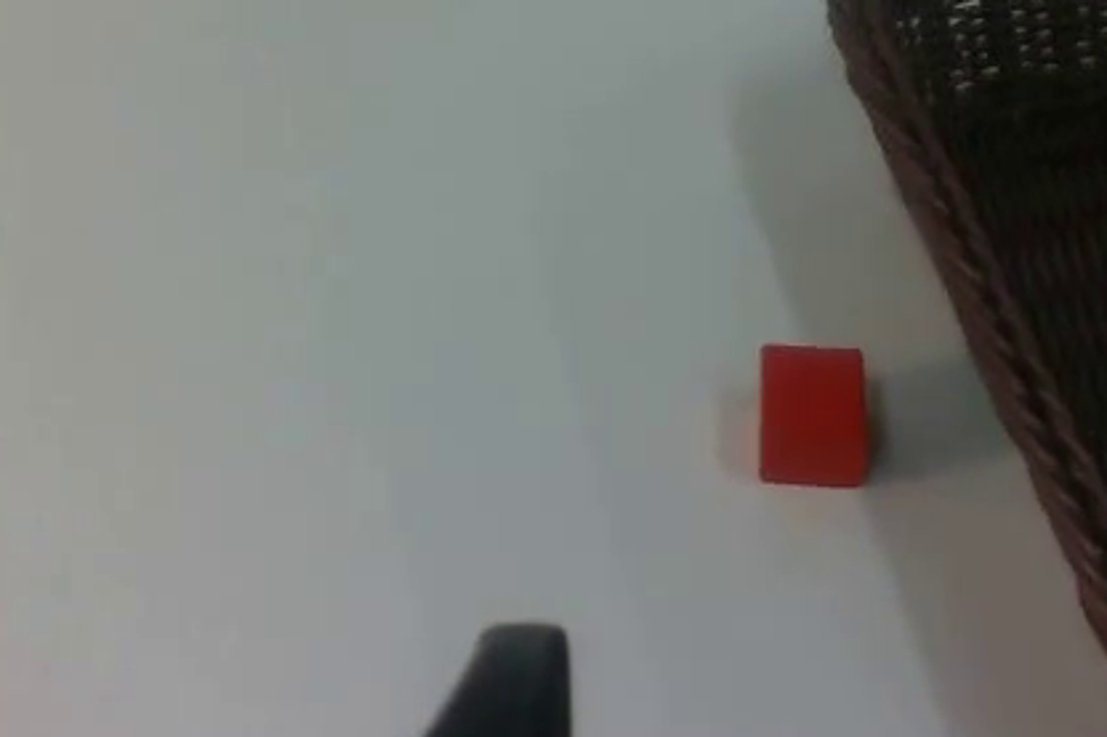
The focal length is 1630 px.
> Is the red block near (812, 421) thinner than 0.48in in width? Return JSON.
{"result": false}
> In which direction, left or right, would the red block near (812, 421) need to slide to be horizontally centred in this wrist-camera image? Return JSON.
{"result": "left"}
